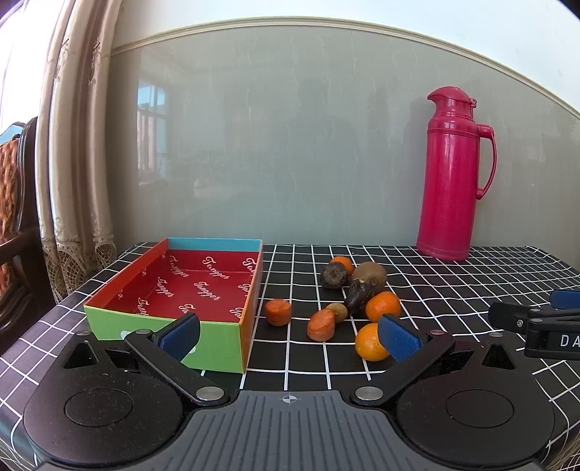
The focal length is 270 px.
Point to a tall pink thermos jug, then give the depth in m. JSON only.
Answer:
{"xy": [451, 174], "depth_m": 0.474}

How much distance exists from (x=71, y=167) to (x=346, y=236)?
0.68 m

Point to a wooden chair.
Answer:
(15, 203)

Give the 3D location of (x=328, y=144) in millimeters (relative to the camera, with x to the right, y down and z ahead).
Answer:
(84, -235, 563)

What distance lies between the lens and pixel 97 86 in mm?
428

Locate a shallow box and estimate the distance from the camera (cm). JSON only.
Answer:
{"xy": [152, 319], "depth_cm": 20.2}

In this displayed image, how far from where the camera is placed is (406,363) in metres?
0.07

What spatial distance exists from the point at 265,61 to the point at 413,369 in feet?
2.10

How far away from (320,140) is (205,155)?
0.26 metres

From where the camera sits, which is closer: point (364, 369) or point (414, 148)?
point (364, 369)

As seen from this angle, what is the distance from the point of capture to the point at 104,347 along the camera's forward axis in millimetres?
77

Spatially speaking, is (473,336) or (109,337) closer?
(109,337)

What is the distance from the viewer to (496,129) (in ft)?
1.73

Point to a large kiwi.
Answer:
(370, 275)

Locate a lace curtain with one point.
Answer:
[73, 152]

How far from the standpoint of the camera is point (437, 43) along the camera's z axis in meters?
0.46

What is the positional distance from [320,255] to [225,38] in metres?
0.55

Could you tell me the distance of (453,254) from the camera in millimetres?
510

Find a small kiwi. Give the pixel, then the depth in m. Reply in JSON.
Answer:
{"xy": [339, 312], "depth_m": 0.302}

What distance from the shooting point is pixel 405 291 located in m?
0.39

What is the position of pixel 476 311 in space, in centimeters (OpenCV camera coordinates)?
(27.2, 8.8, 32.1)

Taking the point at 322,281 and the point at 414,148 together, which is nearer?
the point at 322,281

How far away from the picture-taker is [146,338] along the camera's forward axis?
0.280ft
